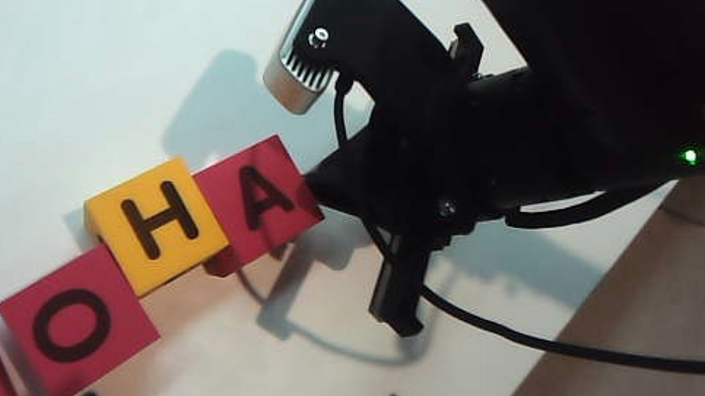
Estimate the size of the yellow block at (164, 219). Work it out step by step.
Actual span ≈ 4.9 cm
Endpoints: (111, 250), (204, 197)
Span in the image = √((204 − 111)² + (250 − 197)²) = 107 px
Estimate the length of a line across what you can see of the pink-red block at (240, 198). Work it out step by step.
Actual span ≈ 5.0 cm
Endpoints: (220, 161), (269, 249)
Span in the image = √((269 − 220)² + (249 − 161)²) = 101 px
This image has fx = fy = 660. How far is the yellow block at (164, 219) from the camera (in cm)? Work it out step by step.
Distance = focal length × actual span ÷ span in the image = 660 × 4.9 ÷ 107 = 30.2 cm
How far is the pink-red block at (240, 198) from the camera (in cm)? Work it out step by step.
Distance = focal length × actual span ÷ span in the image = 660 × 5.0 ÷ 101 = 32.7 cm
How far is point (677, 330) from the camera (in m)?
1.333
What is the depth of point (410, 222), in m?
0.277
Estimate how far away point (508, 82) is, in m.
0.265
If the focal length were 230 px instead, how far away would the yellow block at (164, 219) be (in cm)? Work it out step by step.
Distance = focal length × actual span ÷ span in the image = 230 × 4.9 ÷ 107 = 10.5 cm
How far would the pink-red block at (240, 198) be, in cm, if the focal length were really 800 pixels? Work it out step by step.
Distance = focal length × actual span ÷ span in the image = 800 × 5.0 ÷ 101 = 39.6 cm
